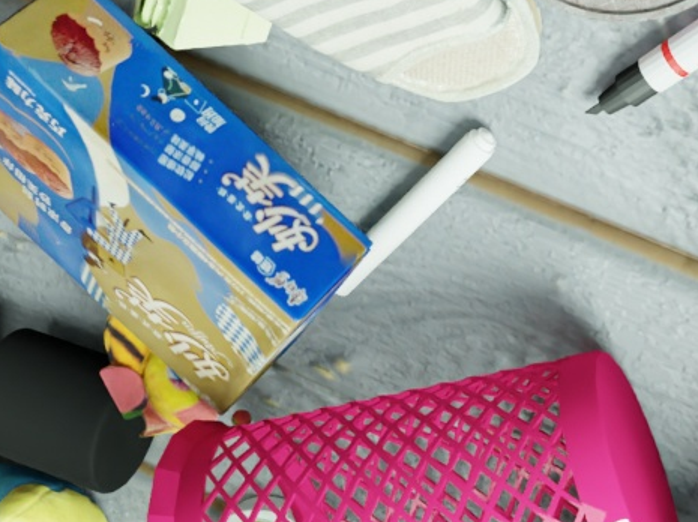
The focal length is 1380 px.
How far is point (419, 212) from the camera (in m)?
0.721
